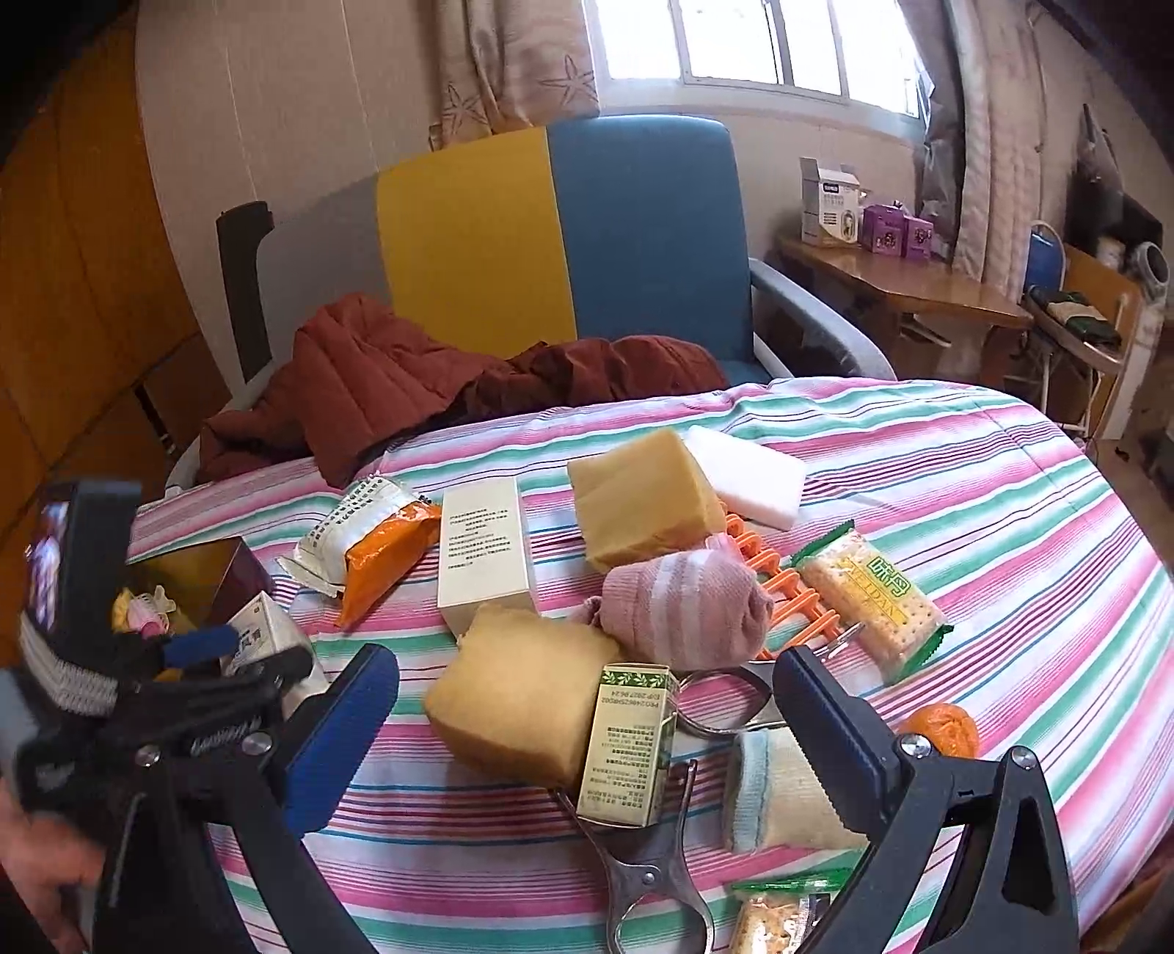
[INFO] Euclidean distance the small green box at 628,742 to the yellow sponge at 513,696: 5.1 centimeters
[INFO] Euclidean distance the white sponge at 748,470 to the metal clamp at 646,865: 25.0 centimeters
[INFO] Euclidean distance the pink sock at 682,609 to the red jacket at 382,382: 37.7 centimeters
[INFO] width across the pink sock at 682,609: 5.1 centimeters
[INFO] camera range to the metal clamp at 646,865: 14.1 centimeters
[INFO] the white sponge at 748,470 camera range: 29.8 centimeters
